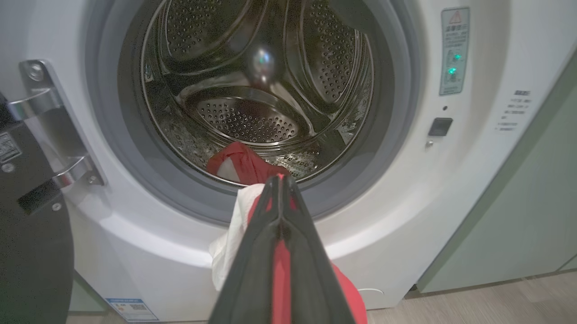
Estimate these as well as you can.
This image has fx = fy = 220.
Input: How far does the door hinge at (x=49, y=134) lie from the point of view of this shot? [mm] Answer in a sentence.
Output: Along the camera's viewing axis, the door hinge at (x=49, y=134) is 206mm out.
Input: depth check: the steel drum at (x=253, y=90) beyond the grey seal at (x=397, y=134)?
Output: yes
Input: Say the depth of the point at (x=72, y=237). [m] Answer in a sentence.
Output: Along the camera's viewing axis, the point at (x=72, y=237) is 0.227m out.
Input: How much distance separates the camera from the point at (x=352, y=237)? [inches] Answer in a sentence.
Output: The estimated depth of the point at (x=352, y=237) from the camera is 13.8in.
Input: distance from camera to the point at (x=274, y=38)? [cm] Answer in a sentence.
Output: From where the picture was taken, the point at (x=274, y=38) is about 50.8cm away.
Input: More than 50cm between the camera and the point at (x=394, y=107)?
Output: no
